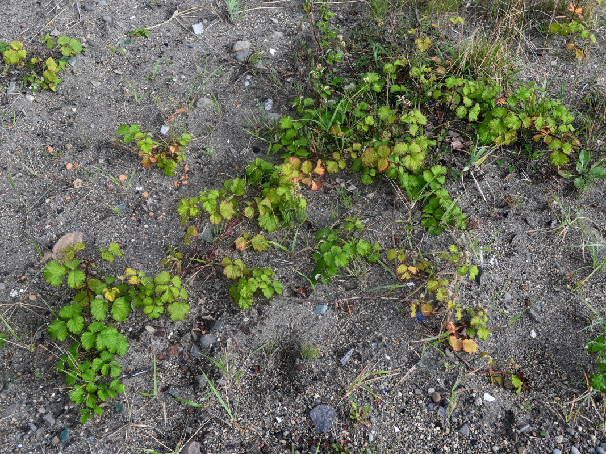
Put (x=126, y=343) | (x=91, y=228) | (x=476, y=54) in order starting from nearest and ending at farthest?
(x=126, y=343), (x=91, y=228), (x=476, y=54)

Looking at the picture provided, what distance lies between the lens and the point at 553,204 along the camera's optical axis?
8.73ft

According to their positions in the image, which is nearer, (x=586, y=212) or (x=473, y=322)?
(x=473, y=322)

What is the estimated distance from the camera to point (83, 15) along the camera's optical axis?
3192mm

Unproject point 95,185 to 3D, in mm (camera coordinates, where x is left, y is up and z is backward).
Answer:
(1286, 255, -2610)

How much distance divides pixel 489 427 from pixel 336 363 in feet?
2.52

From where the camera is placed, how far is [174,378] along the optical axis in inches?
82.9

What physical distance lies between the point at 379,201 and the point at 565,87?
5.56 feet

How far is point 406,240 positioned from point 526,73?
1684mm

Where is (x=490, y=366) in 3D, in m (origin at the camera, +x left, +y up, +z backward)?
(-0.95, -0.71, -2.18)

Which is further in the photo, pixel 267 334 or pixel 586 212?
pixel 586 212

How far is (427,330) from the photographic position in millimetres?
2265

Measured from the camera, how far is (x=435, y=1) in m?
3.22

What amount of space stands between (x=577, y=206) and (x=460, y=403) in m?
1.46

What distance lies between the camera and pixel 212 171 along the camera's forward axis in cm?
272

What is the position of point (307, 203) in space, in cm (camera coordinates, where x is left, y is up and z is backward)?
(-3, 15, -263)

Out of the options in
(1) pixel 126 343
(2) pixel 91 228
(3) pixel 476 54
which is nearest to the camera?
(1) pixel 126 343

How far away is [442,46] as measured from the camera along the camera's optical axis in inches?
123

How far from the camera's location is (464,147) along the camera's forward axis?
2790 mm

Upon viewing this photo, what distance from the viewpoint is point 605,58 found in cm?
318

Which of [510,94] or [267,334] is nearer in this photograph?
[267,334]

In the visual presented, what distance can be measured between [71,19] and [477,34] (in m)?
3.03

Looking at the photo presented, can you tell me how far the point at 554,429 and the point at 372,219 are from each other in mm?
1375
